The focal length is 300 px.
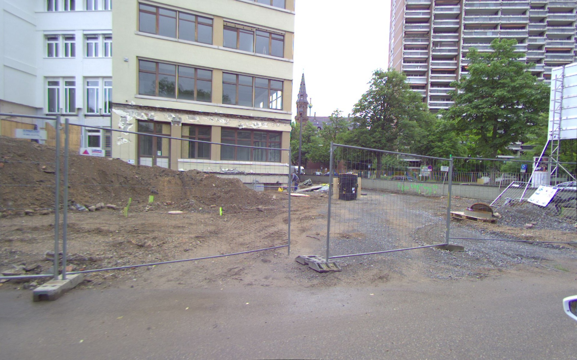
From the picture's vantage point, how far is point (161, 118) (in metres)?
21.7

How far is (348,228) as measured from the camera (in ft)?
27.2

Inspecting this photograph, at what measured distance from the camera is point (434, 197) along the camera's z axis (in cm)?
1784

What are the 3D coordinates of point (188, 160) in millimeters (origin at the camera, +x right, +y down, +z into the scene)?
(-7720, -1561, 22271)

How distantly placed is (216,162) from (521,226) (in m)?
19.2

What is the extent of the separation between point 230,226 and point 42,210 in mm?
5140

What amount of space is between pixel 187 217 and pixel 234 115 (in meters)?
16.6

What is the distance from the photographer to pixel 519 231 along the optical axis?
7.77 metres

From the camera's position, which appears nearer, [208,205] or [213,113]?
[208,205]

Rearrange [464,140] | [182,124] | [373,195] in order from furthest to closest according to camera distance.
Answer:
[464,140]
[182,124]
[373,195]

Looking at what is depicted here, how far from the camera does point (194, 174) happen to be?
1329 centimetres

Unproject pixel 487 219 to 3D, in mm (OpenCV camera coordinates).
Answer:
(6506, 1172, 9757)

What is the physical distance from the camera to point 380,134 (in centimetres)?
3486

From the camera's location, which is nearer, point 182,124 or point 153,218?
point 153,218

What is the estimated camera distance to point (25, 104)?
25927 mm

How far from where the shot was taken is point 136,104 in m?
20.8

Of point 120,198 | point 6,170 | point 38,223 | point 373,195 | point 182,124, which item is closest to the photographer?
point 38,223

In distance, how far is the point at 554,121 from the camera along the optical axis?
14.9m

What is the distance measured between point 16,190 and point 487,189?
22.2 m

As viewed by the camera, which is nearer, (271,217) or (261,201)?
(271,217)

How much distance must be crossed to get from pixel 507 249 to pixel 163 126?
2161 centimetres

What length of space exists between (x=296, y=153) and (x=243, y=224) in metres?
43.5

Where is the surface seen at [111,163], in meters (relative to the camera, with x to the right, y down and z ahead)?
(-7.19, -0.73, 11.87)
